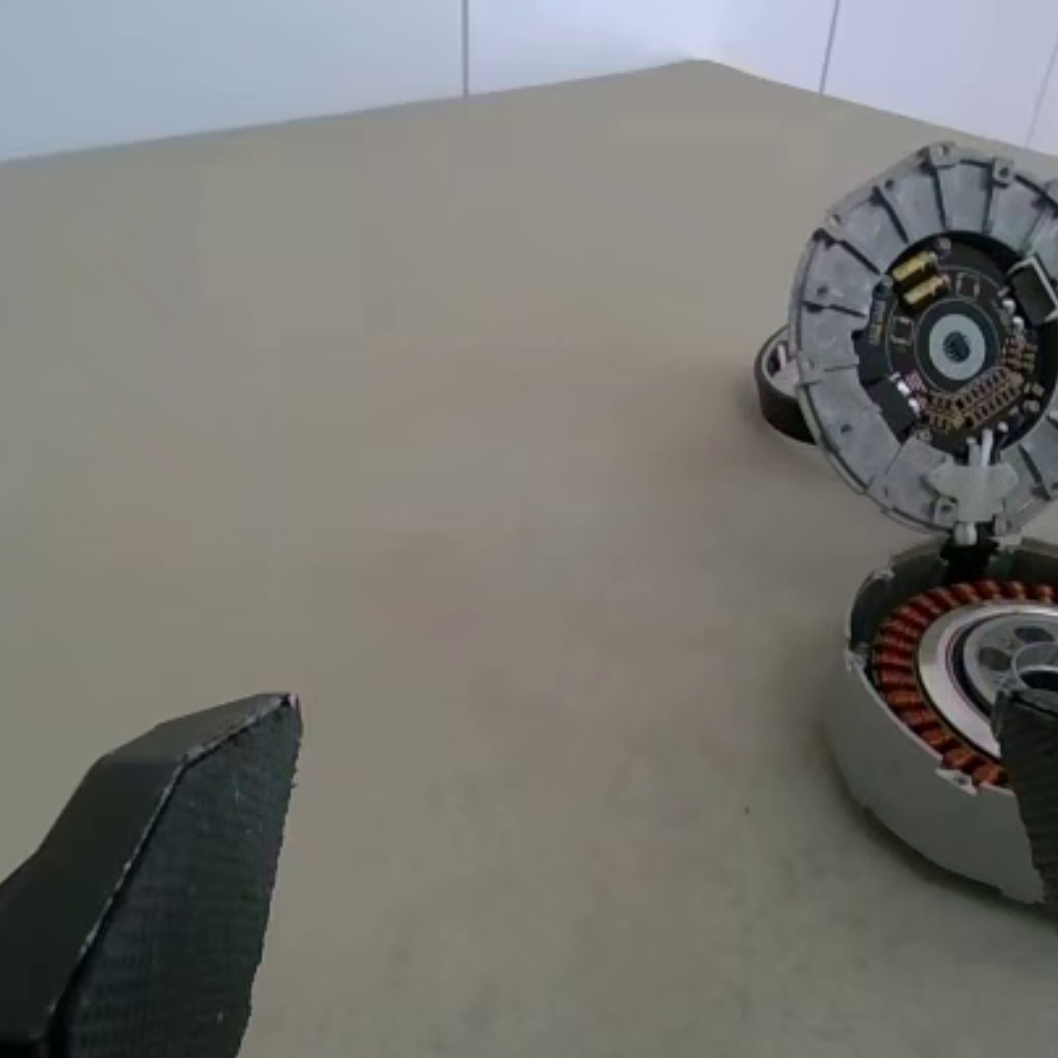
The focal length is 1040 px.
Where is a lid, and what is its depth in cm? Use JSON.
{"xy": [959, 320], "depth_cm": 24.5}
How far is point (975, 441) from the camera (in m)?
0.246
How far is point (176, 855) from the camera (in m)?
0.074
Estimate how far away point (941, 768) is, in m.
0.185
